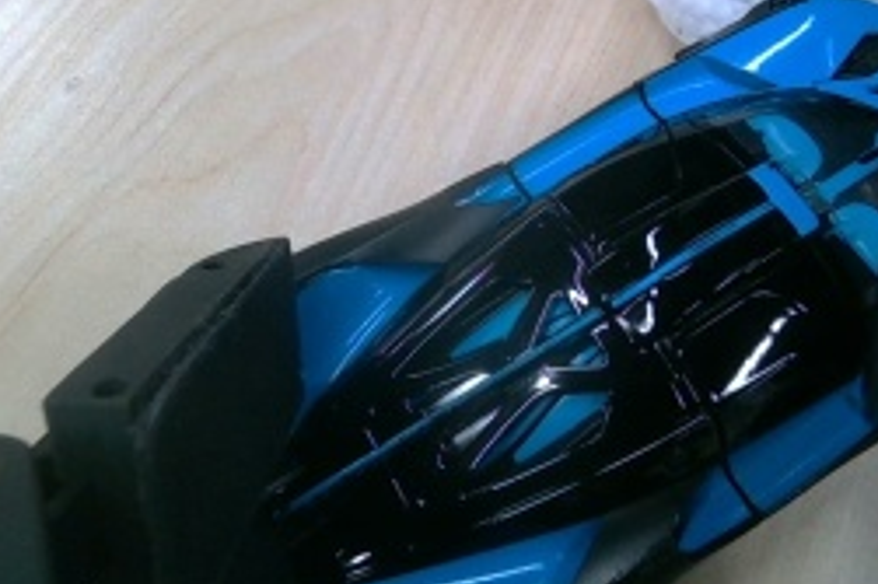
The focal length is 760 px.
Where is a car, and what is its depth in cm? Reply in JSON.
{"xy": [585, 330], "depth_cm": 9.6}
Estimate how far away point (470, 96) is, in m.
0.15
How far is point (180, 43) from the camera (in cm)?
15.6
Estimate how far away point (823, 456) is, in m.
0.10
